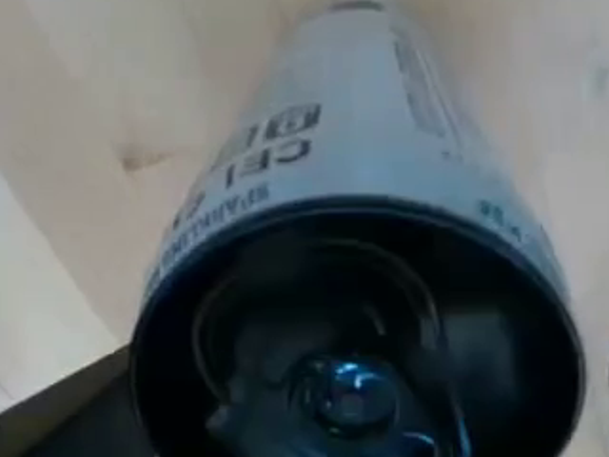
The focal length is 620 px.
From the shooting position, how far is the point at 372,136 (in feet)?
0.292

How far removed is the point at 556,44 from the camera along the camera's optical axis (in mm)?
197

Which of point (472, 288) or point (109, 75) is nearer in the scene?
point (472, 288)

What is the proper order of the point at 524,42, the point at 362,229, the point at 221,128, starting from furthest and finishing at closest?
the point at 221,128 > the point at 524,42 > the point at 362,229

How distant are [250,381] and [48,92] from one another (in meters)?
0.168

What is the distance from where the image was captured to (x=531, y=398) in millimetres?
84

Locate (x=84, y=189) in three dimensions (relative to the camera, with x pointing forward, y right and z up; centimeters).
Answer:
(23.4, -8.1, 1.4)

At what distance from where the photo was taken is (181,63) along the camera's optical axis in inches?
8.26

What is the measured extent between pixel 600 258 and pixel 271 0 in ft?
0.494

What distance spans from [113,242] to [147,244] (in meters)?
0.013

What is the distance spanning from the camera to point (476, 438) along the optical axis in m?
0.087

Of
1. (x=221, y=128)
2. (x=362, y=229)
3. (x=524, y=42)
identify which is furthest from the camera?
(x=221, y=128)

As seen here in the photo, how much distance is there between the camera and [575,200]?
0.220 m

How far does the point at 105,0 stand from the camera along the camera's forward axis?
203 millimetres

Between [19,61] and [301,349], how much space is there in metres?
0.177

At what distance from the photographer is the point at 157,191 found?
0.232 meters

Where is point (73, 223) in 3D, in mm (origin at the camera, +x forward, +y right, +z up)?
(241, -89, 2)

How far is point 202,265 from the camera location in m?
0.080

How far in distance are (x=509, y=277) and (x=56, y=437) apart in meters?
0.058

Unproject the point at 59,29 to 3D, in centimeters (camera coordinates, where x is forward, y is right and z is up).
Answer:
(20.8, -7.9, 6.4)

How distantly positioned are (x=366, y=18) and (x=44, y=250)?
0.155 meters

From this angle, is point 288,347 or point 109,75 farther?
point 109,75

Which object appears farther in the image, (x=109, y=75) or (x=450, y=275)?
(x=109, y=75)
